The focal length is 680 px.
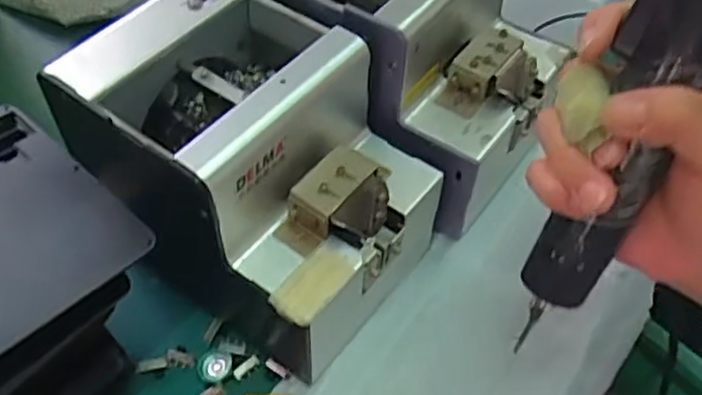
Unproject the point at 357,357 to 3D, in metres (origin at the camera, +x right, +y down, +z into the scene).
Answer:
(0.004, 0.093, 0.395)

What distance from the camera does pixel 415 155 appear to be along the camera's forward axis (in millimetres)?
397

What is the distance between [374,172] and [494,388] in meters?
0.147

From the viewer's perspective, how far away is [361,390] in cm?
38.4

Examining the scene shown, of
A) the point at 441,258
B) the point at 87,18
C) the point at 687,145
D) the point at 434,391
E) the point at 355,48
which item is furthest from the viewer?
the point at 87,18

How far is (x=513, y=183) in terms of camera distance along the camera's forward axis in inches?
17.65

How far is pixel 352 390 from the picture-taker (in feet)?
1.255

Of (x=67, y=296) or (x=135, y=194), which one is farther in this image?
(x=135, y=194)

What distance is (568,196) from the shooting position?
0.303 metres

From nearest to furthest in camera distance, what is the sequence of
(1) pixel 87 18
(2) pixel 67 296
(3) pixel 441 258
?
(2) pixel 67 296 → (3) pixel 441 258 → (1) pixel 87 18

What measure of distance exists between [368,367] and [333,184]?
0.115 m

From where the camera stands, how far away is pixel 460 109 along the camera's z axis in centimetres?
41.2

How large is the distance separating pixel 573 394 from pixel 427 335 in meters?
0.088

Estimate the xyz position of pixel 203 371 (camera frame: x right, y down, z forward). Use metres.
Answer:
(-0.086, 0.102, 0.390)

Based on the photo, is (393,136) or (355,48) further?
(393,136)

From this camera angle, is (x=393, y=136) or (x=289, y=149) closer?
(x=289, y=149)

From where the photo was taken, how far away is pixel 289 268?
0.349 m

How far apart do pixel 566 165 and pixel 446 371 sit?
16.0cm

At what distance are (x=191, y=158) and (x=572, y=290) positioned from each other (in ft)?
0.625

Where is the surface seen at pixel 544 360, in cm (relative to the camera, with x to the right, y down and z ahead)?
(11.6, 9.8, 41.6)

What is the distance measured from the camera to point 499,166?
446mm

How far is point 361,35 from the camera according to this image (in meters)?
0.365

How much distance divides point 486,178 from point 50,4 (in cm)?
41.8
